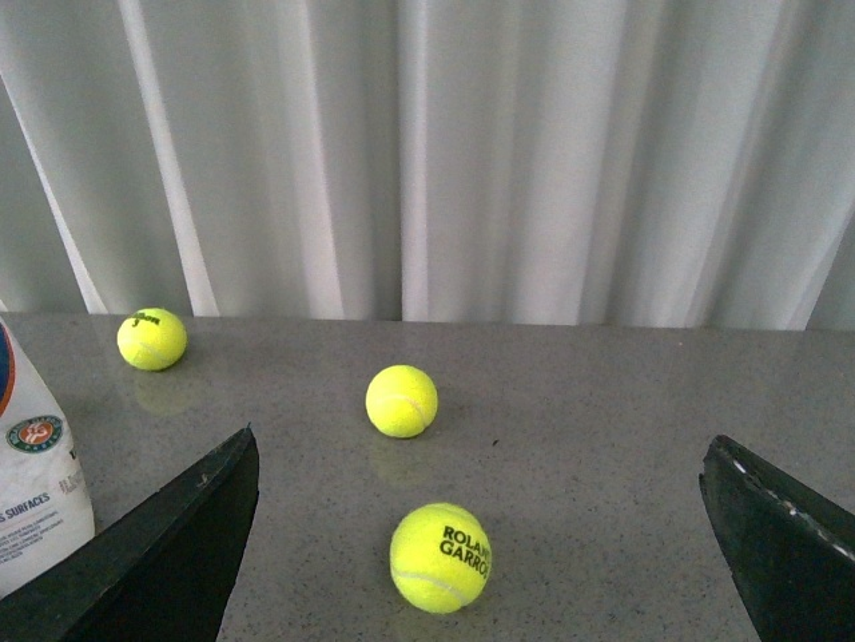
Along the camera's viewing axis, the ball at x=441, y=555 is 33.1cm out.
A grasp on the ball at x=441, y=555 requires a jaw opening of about 6.6cm.
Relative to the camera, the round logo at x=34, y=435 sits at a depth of 32.4cm.
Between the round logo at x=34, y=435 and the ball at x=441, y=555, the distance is 26.2cm.
